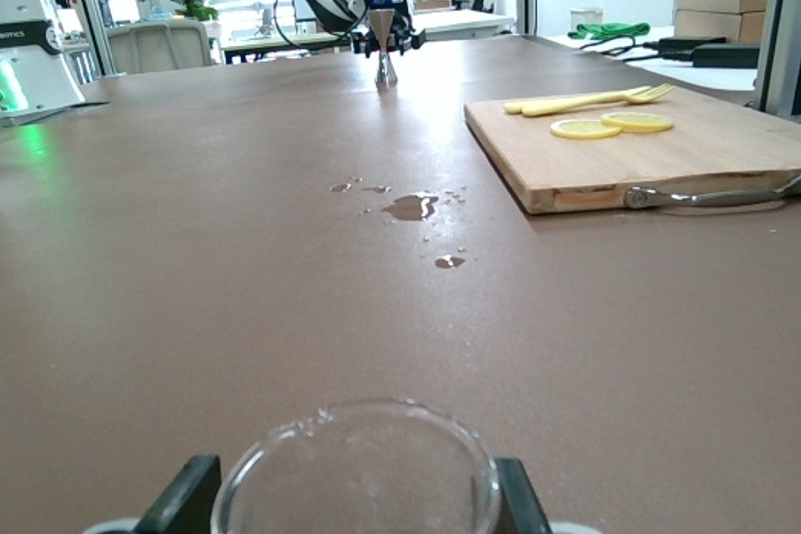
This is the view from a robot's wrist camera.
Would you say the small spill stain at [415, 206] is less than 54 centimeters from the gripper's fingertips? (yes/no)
Yes
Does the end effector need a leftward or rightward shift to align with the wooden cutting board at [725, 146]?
Right
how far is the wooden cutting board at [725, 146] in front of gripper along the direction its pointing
27.0 centimeters
